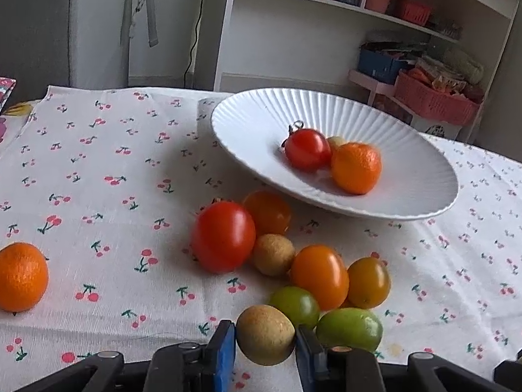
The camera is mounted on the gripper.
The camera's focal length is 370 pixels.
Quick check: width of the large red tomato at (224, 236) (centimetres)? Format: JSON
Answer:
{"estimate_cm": 3.6}
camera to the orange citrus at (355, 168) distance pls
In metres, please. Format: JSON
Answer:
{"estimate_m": 0.278}
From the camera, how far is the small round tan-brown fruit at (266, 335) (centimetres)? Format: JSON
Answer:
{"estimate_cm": 14.0}
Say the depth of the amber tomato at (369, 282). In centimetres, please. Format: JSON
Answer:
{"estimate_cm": 20.8}
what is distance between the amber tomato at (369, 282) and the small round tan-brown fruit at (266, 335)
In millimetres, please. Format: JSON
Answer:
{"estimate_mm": 92}
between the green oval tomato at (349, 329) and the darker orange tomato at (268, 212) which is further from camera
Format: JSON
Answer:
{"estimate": "darker orange tomato"}
